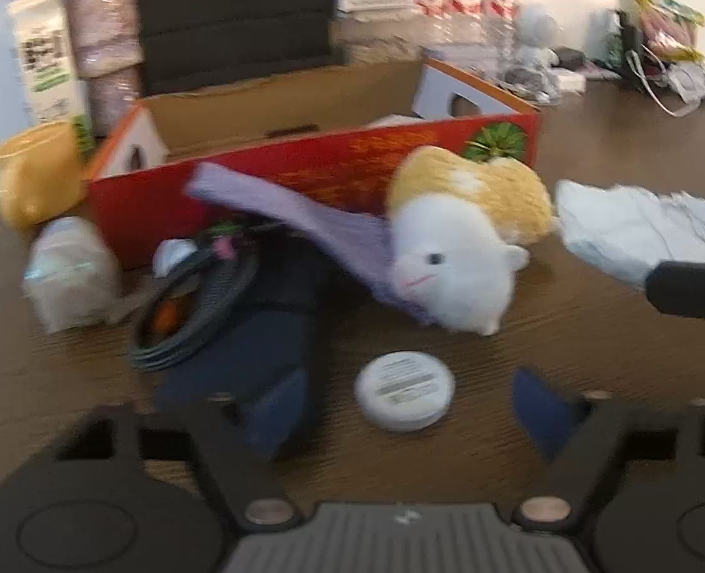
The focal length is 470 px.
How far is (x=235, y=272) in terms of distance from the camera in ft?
0.745

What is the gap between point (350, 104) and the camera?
0.510 m

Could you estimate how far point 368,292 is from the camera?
0.908 ft

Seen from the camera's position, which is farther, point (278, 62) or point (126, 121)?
point (278, 62)

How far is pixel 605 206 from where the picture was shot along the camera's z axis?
6.60 inches

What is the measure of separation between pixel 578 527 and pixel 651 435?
0.112ft

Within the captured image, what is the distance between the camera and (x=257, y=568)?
5.1 centimetres

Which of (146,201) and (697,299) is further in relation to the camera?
(146,201)

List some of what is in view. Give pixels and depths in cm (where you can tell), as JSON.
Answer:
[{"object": "small white round tin", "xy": [405, 390], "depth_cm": 20.5}, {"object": "purple cloth", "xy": [312, 221], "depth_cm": 23.3}, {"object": "dark blue pouch", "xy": [261, 342], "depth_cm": 21.0}, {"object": "coiled cable", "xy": [198, 304]}]

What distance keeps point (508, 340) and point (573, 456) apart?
0.564 feet

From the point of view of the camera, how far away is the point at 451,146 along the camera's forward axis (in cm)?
31.8

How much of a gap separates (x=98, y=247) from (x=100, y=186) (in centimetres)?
4.4

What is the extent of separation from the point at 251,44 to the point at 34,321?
461mm

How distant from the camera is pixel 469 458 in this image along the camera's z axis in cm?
18.6

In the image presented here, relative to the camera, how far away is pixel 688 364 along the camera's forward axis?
206 mm

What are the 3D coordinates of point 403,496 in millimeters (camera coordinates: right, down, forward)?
(18, 84, 175)

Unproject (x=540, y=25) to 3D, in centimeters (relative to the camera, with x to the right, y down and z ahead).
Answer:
(30.5, -43.7, 65.6)

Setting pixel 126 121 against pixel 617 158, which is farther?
pixel 617 158
